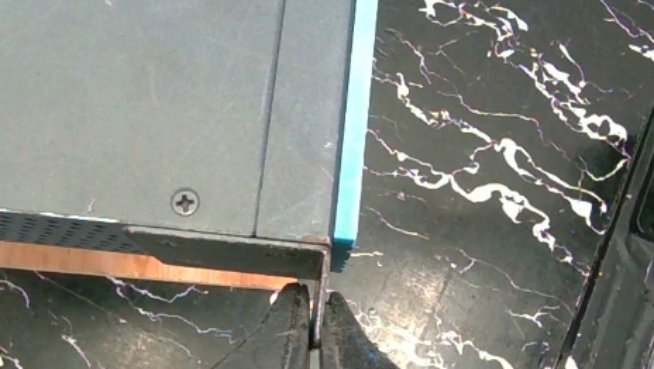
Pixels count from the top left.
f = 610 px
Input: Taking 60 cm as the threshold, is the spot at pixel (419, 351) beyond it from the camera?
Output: No.
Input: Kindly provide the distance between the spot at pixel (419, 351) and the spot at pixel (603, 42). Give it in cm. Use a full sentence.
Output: The spot at pixel (419, 351) and the spot at pixel (603, 42) are 32.3 cm apart.
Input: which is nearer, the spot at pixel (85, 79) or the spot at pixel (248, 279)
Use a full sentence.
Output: When the spot at pixel (85, 79) and the spot at pixel (248, 279) are compared by distance to the camera, the closer is the spot at pixel (85, 79).
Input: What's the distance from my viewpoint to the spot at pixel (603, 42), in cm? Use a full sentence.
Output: The spot at pixel (603, 42) is at a depth of 54.8 cm.
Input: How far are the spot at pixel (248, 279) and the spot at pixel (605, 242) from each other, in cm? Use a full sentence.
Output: Between the spot at pixel (248, 279) and the spot at pixel (605, 242), the distance is 29.2 cm.
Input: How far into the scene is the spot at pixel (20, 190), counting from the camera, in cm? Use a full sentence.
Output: The spot at pixel (20, 190) has a depth from the camera of 11.6 cm.
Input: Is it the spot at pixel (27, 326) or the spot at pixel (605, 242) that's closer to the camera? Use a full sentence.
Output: Looking at the spot at pixel (27, 326) and the spot at pixel (605, 242), what sits nearer the lens is the spot at pixel (27, 326).
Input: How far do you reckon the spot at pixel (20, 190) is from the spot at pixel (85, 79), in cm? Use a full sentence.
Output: The vector from the spot at pixel (20, 190) to the spot at pixel (85, 79) has a length of 2.6 cm.
